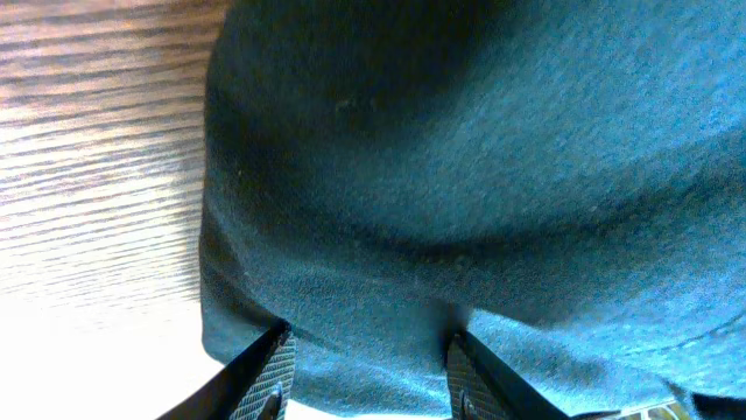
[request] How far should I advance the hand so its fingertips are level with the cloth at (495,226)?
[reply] About 1.7 centimeters.
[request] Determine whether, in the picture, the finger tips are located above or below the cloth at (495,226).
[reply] Below.
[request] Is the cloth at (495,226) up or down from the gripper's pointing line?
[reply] Up.
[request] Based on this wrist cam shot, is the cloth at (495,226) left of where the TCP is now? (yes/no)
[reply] No.
